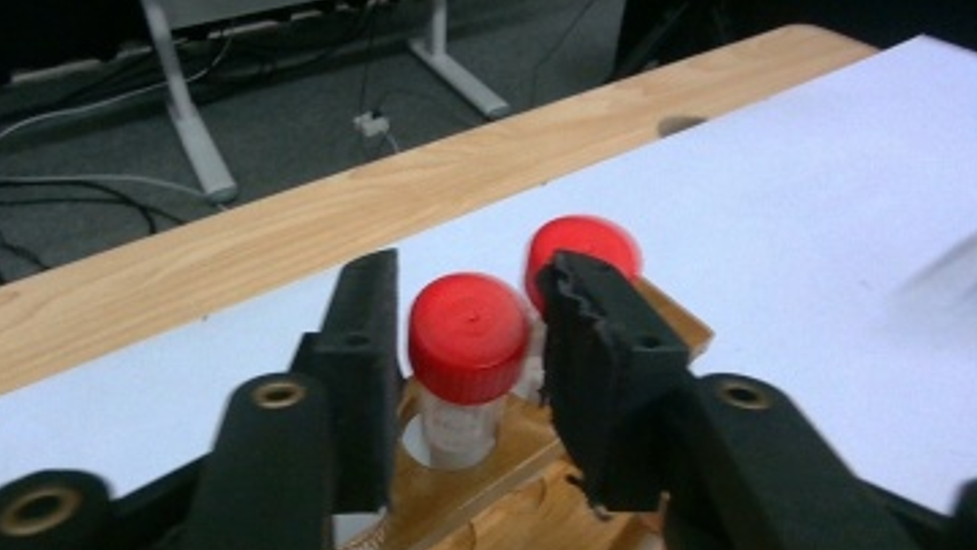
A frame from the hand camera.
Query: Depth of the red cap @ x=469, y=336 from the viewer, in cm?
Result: 8.4 cm.
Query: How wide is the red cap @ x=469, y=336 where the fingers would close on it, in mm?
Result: 17 mm.
